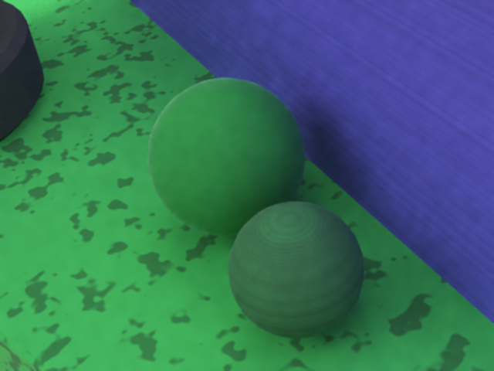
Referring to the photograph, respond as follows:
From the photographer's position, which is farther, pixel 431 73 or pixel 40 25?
pixel 40 25

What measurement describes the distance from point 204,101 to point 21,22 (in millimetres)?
161

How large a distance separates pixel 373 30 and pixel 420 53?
23mm

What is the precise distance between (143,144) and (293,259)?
14.4 centimetres

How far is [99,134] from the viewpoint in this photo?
0.392m

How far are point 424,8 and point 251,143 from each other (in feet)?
0.255

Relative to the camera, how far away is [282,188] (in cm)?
29.9

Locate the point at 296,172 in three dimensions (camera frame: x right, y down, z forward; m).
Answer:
(0.017, -0.004, 0.304)

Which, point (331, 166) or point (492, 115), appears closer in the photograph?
point (492, 115)

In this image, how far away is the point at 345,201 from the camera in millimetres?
332

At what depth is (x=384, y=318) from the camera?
283mm

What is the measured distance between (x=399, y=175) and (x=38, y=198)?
0.505 feet

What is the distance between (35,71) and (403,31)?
21.8 cm

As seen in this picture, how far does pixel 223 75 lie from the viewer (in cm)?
40.6

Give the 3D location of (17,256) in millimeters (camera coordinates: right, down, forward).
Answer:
(-88, 27, 334)

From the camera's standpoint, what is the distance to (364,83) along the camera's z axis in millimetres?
286

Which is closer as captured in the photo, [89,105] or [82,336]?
[82,336]

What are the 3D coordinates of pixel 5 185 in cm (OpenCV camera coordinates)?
(-10.2, 0.0, 37.2)

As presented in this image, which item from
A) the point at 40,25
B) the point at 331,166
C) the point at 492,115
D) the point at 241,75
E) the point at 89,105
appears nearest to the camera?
the point at 492,115

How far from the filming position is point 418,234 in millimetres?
296

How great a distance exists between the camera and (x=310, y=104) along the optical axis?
0.332 m

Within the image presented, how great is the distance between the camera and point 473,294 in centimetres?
27.9

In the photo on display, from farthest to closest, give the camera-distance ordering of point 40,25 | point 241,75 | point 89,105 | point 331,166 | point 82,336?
point 40,25
point 89,105
point 241,75
point 331,166
point 82,336
